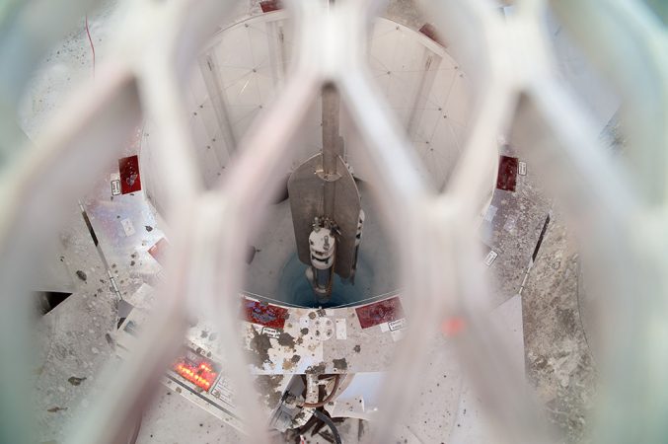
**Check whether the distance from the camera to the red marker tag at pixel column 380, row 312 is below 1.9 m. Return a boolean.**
false

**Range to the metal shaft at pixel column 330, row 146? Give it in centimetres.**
approximately 255.9 cm

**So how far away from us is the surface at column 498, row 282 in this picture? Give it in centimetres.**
approximately 269.7 cm

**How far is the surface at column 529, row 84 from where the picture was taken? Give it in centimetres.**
approximately 171.0 cm

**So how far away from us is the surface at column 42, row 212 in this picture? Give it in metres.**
approximately 1.690 m

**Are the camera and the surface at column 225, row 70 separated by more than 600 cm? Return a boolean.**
false

